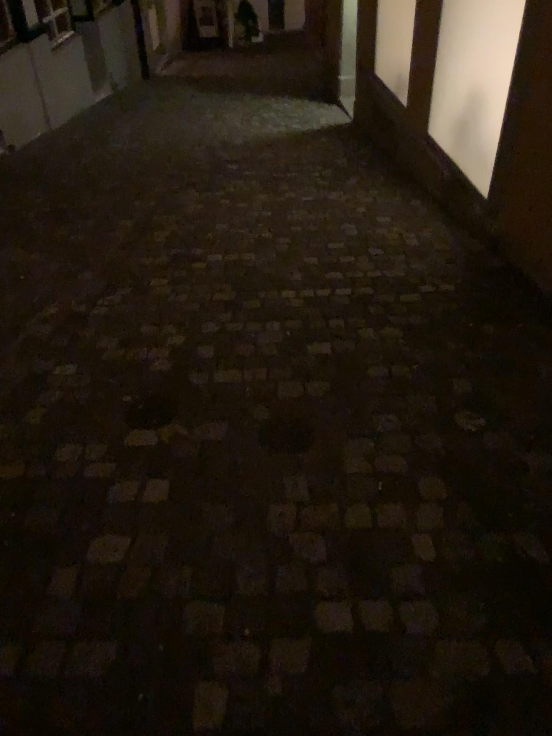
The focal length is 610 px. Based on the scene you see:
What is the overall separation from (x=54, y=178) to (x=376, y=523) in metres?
4.21

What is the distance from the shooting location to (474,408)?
2008mm

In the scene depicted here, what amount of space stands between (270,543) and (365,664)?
1.29 ft

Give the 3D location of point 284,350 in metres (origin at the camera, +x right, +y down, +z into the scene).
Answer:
(0.04, -0.04, 2.39)

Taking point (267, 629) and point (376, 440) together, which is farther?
point (376, 440)

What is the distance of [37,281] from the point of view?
10.0 ft

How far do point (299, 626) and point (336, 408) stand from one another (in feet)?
2.77

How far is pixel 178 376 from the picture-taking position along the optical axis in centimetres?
226

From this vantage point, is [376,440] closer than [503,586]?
No

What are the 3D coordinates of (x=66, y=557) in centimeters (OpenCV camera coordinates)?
(-53, 50, 154)

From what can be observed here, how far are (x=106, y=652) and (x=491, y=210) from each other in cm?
274

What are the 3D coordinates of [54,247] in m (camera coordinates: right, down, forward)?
(-1.25, -0.64, 3.46)

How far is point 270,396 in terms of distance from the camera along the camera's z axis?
6.99 ft

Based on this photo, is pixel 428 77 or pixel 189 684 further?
pixel 428 77

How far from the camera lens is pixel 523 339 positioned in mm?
2377

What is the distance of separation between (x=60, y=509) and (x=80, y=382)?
66 cm

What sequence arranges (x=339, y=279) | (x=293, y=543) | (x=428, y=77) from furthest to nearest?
1. (x=428, y=77)
2. (x=339, y=279)
3. (x=293, y=543)

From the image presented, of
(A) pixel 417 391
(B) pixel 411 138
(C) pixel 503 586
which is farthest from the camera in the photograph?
(B) pixel 411 138

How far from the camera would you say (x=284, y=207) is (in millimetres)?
3990

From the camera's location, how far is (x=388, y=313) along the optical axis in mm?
2635

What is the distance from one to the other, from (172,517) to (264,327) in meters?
1.10

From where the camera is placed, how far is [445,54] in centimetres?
376

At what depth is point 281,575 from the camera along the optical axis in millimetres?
1466
